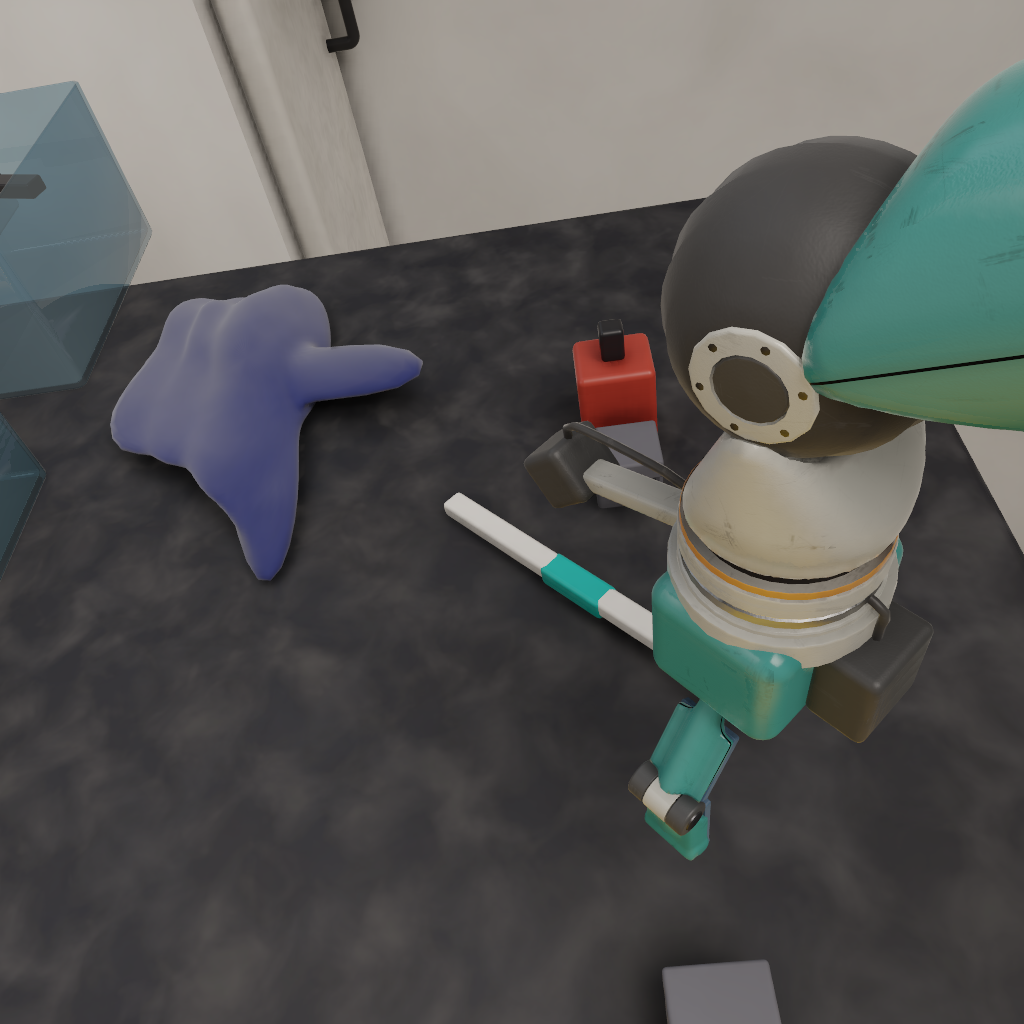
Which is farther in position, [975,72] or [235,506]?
[975,72]

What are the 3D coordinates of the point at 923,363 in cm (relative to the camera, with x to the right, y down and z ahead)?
(7.4, -2.7, 16.2)

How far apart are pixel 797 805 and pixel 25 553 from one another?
555mm

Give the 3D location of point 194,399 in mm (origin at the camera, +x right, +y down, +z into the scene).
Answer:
(-247, -87, 697)

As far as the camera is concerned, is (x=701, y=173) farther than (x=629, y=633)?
Yes

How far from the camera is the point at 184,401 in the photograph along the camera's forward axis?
0.70 metres

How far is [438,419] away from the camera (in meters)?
0.69

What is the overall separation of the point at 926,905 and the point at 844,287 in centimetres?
35.8

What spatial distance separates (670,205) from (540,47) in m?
0.82

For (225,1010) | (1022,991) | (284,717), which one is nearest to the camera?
(1022,991)

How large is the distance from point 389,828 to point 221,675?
0.16m

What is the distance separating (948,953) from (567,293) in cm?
55.6

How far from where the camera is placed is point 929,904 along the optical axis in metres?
0.41

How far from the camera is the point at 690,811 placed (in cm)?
32.1

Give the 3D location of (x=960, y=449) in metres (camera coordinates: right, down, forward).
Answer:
(0.298, -0.041, 0.595)

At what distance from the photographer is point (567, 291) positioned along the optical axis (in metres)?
0.78

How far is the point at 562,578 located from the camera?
547 mm

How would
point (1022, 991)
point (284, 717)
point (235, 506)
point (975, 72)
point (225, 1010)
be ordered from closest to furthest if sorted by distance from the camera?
point (1022, 991), point (225, 1010), point (284, 717), point (235, 506), point (975, 72)

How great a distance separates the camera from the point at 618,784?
47.5 cm

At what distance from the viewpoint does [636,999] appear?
1.335 ft

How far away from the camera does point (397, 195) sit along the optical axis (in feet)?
5.53

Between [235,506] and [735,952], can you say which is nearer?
[735,952]

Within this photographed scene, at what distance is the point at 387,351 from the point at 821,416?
20.94 inches
